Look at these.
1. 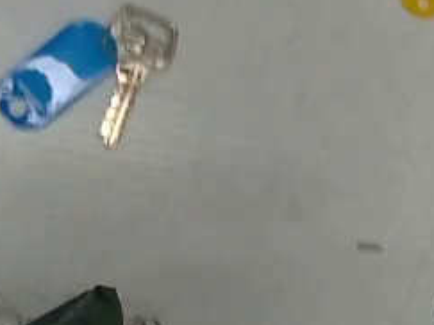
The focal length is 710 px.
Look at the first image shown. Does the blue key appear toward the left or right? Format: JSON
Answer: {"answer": "left"}
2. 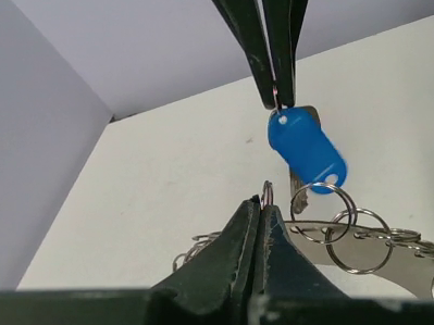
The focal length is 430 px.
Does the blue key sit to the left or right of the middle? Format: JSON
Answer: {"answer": "right"}
